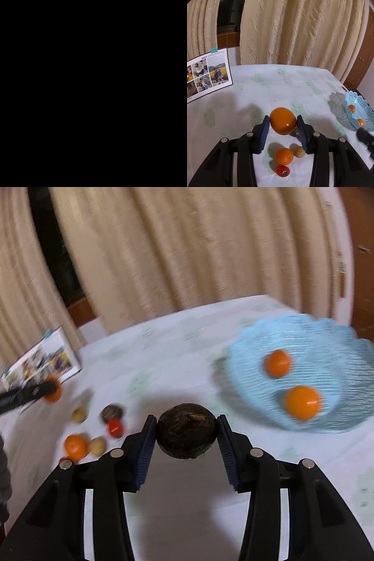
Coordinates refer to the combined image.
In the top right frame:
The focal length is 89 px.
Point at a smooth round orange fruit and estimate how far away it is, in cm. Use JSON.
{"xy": [283, 120], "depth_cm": 10.8}
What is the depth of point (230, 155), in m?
0.051
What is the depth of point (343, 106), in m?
0.321
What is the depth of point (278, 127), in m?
0.106
